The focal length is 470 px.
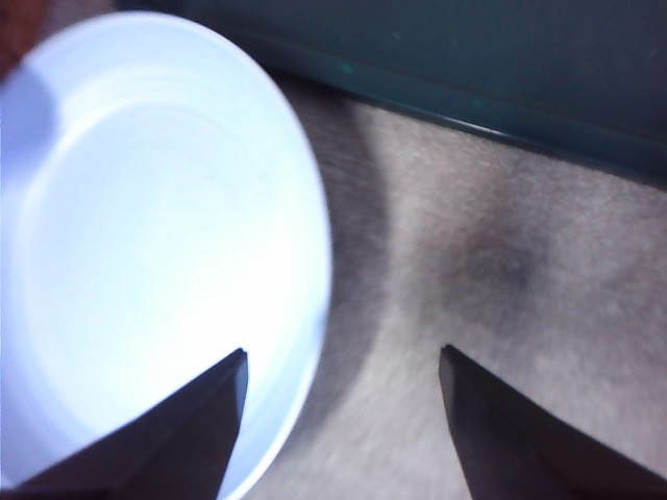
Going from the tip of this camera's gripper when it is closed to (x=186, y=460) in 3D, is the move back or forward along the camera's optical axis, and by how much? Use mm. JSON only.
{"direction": "back", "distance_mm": 39}

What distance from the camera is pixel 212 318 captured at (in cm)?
18.4

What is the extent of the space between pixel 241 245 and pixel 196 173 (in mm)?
37

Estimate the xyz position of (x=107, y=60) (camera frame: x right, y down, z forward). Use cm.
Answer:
(-9.4, -7.5, 19.0)

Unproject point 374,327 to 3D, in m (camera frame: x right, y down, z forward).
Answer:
(0.012, 0.028, 0.165)

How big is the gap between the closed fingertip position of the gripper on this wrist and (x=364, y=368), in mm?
44

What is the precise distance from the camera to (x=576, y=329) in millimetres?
142

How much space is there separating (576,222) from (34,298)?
0.226 meters

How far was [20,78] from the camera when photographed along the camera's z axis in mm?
194

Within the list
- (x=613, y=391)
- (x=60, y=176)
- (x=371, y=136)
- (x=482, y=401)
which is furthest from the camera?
(x=60, y=176)

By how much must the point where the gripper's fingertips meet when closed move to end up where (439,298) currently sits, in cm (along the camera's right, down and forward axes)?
(3.2, -1.3, 3.4)

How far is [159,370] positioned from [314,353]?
3.04 inches

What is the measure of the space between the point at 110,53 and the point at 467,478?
19.3cm

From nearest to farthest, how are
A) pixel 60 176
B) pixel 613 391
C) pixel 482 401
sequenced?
pixel 482 401
pixel 613 391
pixel 60 176

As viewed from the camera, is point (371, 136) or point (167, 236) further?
point (167, 236)

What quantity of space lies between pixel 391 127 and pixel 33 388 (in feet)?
0.603

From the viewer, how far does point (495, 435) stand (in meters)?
0.085

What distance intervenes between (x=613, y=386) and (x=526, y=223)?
54mm

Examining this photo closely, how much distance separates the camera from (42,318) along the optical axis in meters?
0.213

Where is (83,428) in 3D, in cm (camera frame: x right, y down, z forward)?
(-10.6, 7.4, 19.4)

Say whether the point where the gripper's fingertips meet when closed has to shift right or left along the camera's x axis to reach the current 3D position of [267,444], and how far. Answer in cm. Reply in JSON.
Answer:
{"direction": "left", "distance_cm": 2.4}

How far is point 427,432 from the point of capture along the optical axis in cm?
15.5

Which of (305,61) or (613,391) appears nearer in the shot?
(613,391)

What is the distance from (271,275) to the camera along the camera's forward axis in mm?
175

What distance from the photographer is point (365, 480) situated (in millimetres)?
161

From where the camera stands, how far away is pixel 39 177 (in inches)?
8.55

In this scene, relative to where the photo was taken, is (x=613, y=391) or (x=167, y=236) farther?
(x=167, y=236)
